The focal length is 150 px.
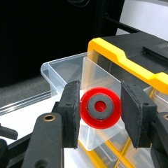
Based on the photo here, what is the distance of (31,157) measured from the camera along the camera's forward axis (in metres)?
0.048

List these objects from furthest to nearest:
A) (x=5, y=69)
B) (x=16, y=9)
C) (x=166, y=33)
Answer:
1. (x=5, y=69)
2. (x=166, y=33)
3. (x=16, y=9)

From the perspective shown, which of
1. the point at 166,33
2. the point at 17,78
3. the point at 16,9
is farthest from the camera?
the point at 17,78

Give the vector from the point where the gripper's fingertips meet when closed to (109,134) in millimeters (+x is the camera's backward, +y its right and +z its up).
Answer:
(-99, 24, -63)

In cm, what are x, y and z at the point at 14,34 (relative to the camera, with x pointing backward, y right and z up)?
(-123.1, -55.8, 39.7)

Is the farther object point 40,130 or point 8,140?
point 8,140

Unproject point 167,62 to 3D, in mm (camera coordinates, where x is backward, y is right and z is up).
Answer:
(-232, 130, 33)

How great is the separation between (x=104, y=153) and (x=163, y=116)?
0.330m

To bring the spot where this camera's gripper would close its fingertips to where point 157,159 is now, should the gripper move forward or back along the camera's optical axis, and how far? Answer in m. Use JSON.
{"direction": "back", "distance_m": 0.046}

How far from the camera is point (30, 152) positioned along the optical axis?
0.050m

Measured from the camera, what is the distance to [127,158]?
29.2 cm

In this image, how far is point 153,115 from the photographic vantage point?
2.88 inches

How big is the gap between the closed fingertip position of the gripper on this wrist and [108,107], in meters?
0.012

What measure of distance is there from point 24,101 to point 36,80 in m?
0.317

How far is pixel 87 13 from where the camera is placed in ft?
4.913

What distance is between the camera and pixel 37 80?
5.552ft

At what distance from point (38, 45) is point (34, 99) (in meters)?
0.513

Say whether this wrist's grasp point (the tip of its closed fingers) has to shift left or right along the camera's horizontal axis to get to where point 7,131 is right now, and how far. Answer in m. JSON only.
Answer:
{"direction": "left", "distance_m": 0.174}

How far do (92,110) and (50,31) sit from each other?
141.2 centimetres

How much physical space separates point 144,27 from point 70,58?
137.0 cm

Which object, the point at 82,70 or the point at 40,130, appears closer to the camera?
the point at 40,130

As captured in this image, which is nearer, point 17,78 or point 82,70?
point 82,70

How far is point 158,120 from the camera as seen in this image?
0.221 ft

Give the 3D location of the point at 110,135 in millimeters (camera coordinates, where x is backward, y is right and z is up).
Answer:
(-215, 37, -73)

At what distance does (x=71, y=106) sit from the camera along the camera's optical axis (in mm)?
76

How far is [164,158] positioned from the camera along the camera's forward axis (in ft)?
0.211

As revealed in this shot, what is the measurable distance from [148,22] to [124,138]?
1.344 m
